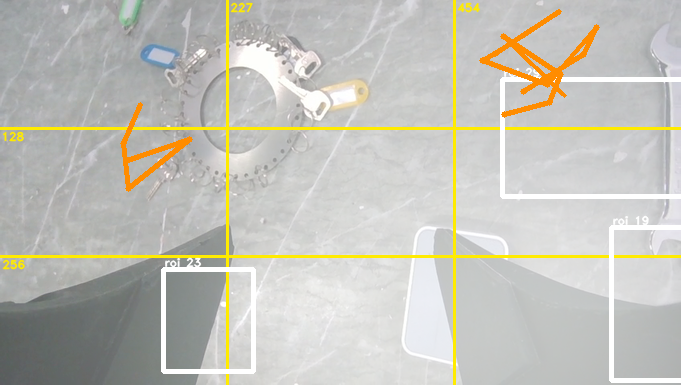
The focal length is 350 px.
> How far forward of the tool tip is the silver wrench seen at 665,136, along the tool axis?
around 11.0 cm
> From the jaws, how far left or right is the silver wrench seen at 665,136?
right 23.6 cm
